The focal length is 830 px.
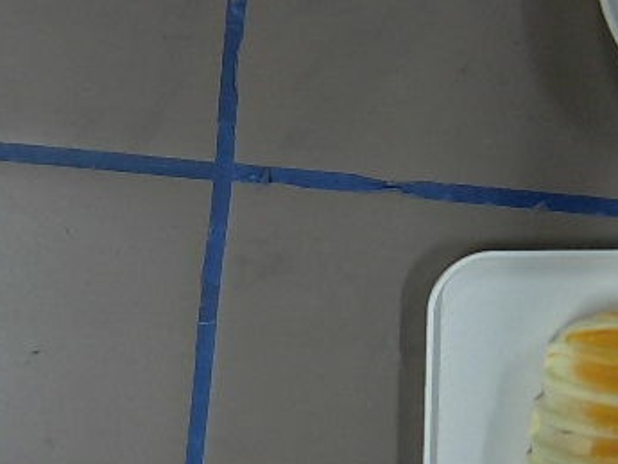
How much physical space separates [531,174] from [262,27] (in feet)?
0.55

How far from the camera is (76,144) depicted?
1.440ft

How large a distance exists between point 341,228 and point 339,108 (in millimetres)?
65

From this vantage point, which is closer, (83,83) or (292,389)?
(83,83)

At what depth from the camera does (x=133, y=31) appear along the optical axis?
17.15 inches

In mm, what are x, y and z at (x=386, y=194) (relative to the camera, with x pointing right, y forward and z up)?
(42, 460, 20)

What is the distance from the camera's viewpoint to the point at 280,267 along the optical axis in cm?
45.9

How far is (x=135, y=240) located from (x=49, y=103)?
0.09 metres

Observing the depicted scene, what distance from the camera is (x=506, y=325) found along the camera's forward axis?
0.47 m

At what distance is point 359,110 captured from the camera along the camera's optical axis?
1.488ft

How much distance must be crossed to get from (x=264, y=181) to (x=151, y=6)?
0.11 m

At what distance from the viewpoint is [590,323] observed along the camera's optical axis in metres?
0.45

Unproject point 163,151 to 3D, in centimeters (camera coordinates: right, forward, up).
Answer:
(-7.8, 44.5, 4.3)

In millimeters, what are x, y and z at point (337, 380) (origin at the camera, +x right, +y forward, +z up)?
(16, 470, -84)

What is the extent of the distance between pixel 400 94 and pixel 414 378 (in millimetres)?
159

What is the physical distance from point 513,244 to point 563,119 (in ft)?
0.24

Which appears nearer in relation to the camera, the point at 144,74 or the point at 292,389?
the point at 144,74

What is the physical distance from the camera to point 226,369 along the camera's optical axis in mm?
462

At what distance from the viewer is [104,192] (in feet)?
1.46

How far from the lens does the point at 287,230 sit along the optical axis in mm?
457

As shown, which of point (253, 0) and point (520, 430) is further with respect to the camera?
point (520, 430)
